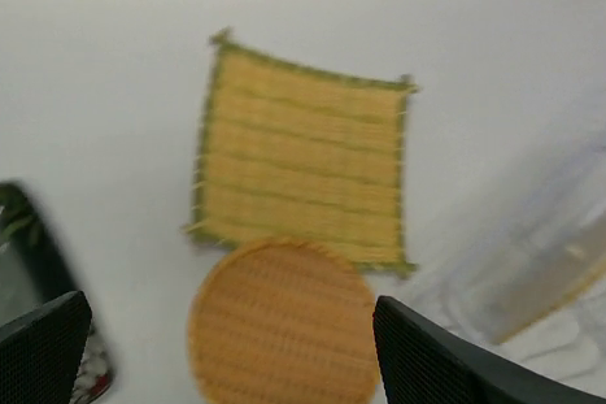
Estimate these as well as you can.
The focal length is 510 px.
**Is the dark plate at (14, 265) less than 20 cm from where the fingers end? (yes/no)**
no

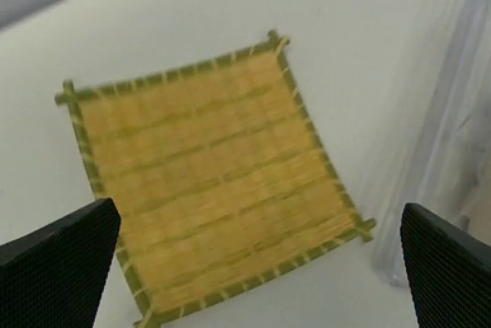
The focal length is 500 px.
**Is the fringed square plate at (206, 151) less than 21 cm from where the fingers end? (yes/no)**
no

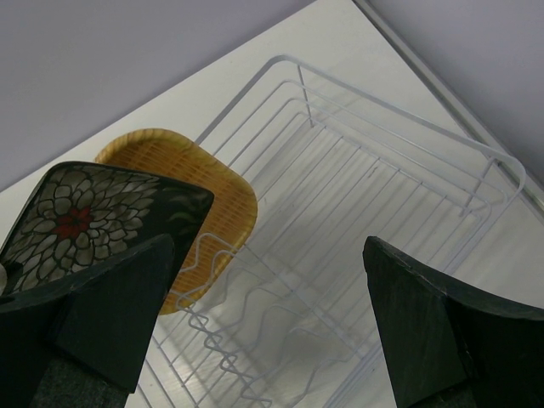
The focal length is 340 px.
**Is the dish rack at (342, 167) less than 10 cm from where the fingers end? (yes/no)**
no

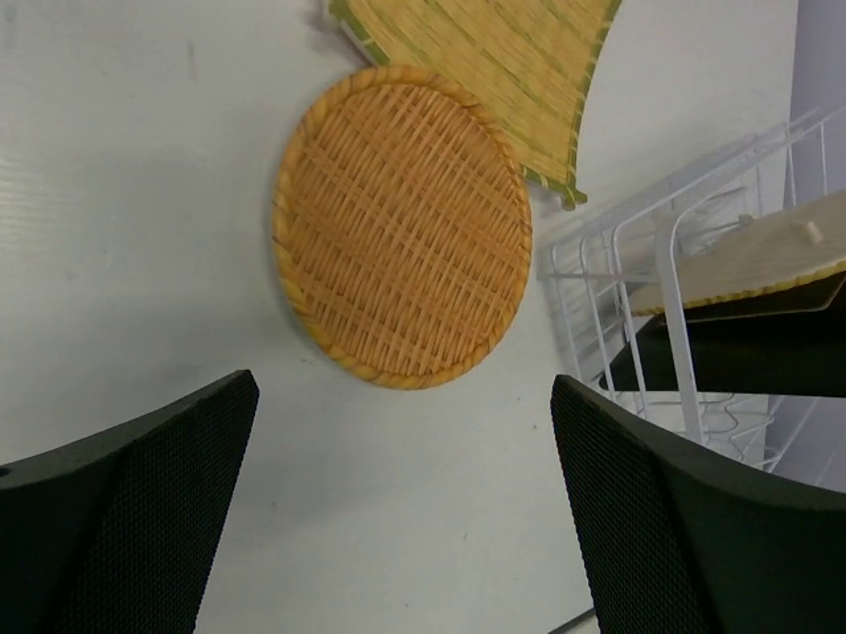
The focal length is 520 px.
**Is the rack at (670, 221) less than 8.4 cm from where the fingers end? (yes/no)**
no

